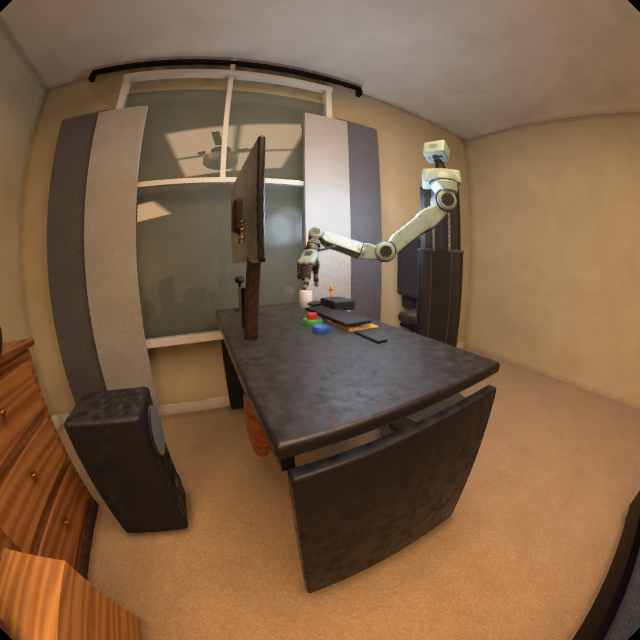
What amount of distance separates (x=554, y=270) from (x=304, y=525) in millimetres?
2923

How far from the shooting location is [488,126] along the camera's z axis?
6.629ft

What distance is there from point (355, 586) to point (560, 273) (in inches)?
114.81

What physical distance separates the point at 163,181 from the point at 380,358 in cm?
159.5

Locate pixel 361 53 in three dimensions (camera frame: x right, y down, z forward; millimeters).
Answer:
(307, -1973, 1261)

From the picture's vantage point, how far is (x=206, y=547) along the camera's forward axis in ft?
2.432

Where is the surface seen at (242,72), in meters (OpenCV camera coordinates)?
(-0.560, -1.790, 1.289)

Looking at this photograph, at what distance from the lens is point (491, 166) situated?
2.301 meters

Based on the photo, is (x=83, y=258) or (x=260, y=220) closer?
(x=260, y=220)

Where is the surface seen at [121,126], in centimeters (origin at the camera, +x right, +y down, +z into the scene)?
(-126.2, -123.1, 104.5)

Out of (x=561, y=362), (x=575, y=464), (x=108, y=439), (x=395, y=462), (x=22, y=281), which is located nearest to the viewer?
(x=395, y=462)

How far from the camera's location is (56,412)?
1.267 metres

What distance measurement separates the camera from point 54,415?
124.7 centimetres

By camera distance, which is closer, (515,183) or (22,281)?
(22,281)

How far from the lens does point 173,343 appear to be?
1533 mm

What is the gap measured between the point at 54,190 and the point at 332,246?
184.8 cm

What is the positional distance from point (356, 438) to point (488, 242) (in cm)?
260.8

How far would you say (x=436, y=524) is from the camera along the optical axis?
81.6cm

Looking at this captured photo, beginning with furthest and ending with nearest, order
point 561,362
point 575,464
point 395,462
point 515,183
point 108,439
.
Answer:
point 515,183 → point 561,362 → point 575,464 → point 108,439 → point 395,462

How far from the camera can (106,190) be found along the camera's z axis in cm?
112.6

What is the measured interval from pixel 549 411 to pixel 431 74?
288.4 cm

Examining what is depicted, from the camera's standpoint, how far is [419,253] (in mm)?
1390

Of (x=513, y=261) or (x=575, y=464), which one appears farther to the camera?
(x=513, y=261)
